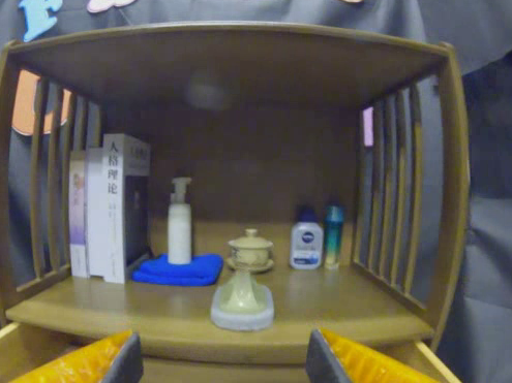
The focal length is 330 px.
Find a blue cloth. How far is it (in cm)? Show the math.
Position in the image: (156, 272)
Edges: (134, 269), (220, 269)
Size in the image = 220 - 134 = 86 px
Actual size ≈ 14.8 cm
Distance = focal length · actual size / size in the image = 330 · 14.8 / 86 = 56.8 cm
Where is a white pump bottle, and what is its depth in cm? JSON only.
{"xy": [179, 210], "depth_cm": 63.2}
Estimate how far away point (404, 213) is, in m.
0.455
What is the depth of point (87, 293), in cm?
45.4
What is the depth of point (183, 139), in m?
0.664
